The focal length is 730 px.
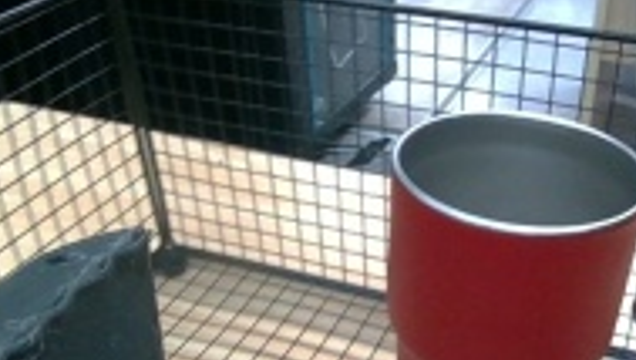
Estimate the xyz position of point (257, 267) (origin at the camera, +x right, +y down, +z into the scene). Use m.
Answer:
(-0.032, 0.050, 0.425)

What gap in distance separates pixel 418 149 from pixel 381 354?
141 mm

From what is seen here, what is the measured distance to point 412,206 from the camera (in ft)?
0.72

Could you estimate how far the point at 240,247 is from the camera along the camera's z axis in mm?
450

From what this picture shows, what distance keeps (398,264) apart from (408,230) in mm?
17

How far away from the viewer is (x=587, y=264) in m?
0.20

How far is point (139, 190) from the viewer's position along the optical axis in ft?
1.72

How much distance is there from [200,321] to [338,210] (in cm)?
12.1

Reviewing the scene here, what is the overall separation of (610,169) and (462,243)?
0.08 m

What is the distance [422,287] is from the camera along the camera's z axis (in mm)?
228

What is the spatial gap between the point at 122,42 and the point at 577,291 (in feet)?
0.85

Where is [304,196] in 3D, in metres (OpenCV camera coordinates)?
(-0.007, 0.011, 0.495)

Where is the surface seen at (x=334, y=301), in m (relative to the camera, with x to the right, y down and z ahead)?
(0.010, 0.065, 0.397)

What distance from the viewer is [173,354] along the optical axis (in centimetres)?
37.4

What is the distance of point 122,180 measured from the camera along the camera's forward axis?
534 mm

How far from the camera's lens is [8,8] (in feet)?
4.85

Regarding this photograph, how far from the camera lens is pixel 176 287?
420mm
